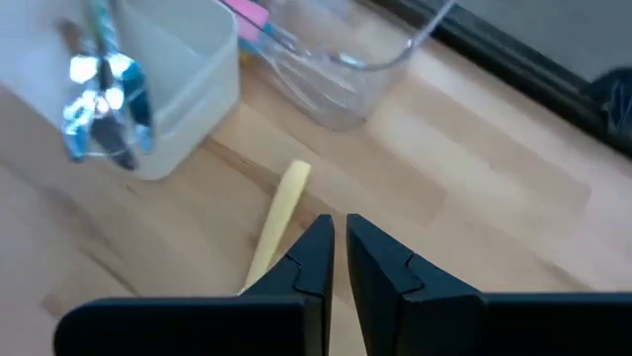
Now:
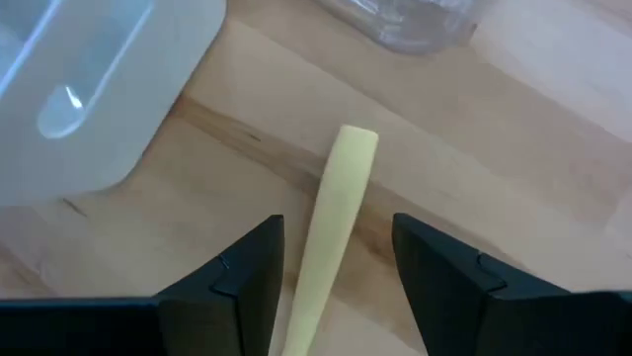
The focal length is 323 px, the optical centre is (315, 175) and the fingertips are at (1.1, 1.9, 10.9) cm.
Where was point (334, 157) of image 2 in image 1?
[286, 175]
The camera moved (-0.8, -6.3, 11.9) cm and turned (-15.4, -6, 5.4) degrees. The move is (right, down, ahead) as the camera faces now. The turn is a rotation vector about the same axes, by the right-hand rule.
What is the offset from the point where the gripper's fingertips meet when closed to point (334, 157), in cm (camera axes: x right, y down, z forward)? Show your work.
Same point in image 1: (286, 175)
Lens distortion: small
Corrected for the turn = (286, 175) rotated by (15.4, 6, -5.4) degrees = (316, 88)
Shift in y = 88 - 157 = -69 px
Pixels from centre = 88 - 175 = -87 px
Depth = (focal length * move down - pixels from centre * move ahead) / shift = (323 * (-6.3) - (-87) * 11.9) / (-69) = (-2034.9 - (-1035.3)) / (-69) = -999.6 / (-69) = 14.5 cm
Right of the camera = (x - centre x) * depth / focal length = (334 - 315) * 14.5 / 323 = 0.9 cm
Down from the camera = (y - centre y) * depth / focal length = (157 - 175) * 14.5 / 323 = -0.8 cm
From the fingertips = (right, down, depth) - fingertips = (0.9, -0.8, 14.5) - (1.1, 1.9, 10.9) = (-0.2, -2.7, 3.6) cm
Between the fingers? no
